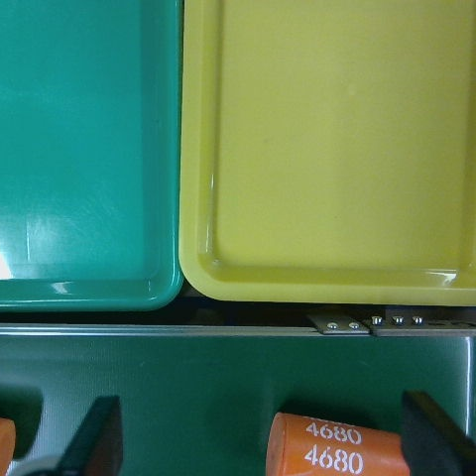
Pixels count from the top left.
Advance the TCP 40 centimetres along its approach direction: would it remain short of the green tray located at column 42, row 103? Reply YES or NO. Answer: NO
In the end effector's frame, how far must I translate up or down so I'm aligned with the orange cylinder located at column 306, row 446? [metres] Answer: 0.082 metres down
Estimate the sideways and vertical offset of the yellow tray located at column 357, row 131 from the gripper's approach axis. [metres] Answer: 0.094 metres to the right and 0.119 metres up
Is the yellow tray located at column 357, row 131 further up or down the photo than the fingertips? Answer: up
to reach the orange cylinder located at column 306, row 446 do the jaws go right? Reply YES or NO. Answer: YES
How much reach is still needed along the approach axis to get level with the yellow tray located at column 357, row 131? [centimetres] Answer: 22.4 centimetres
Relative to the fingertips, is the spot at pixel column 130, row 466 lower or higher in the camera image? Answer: lower
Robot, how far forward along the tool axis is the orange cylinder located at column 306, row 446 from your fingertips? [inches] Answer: 4.4 inches
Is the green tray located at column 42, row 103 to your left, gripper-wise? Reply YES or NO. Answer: YES
